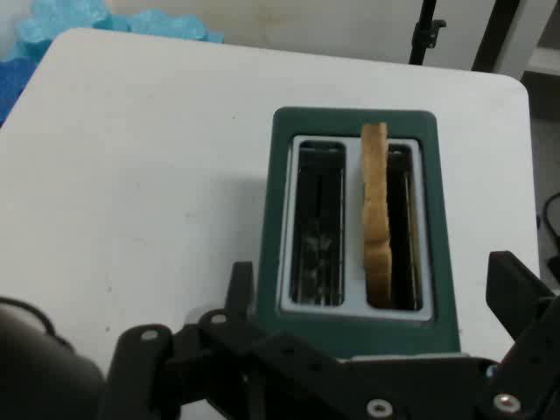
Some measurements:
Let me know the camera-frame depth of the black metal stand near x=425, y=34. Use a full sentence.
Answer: In this image, the depth of the black metal stand near x=425, y=34 is roughly 88.0 cm.
